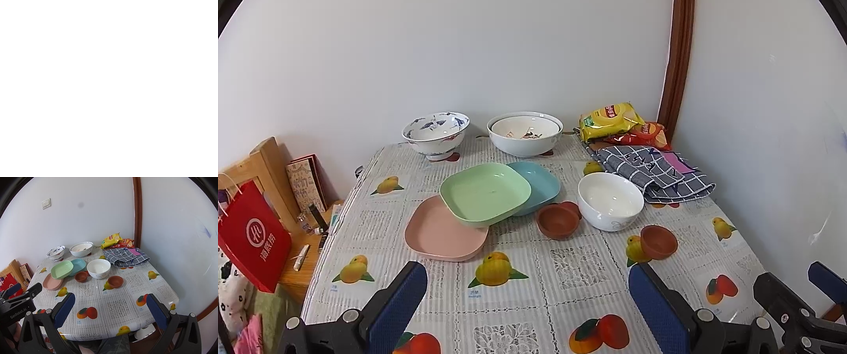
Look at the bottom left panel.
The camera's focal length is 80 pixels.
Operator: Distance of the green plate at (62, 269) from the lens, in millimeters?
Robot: About 460 mm
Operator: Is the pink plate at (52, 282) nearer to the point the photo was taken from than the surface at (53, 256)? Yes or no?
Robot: Yes
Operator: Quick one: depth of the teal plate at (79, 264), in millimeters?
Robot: About 538 mm
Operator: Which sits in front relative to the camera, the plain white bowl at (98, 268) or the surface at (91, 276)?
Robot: The surface at (91, 276)
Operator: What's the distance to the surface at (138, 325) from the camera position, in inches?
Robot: About 9.7 in
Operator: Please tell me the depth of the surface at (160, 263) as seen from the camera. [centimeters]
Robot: About 57.1 cm
